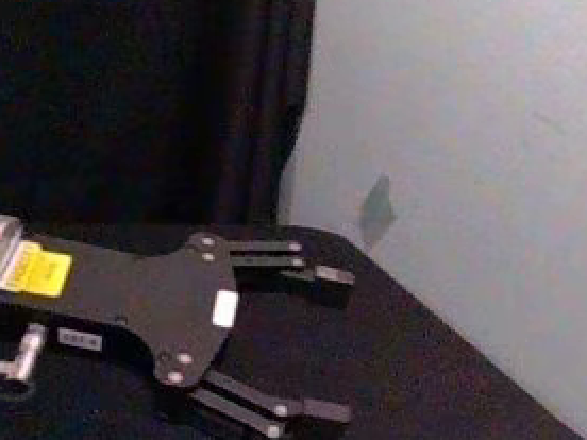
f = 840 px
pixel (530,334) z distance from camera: 0.607 metres
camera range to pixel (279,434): 0.309 metres
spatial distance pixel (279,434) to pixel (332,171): 0.615 metres
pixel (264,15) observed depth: 0.935 metres
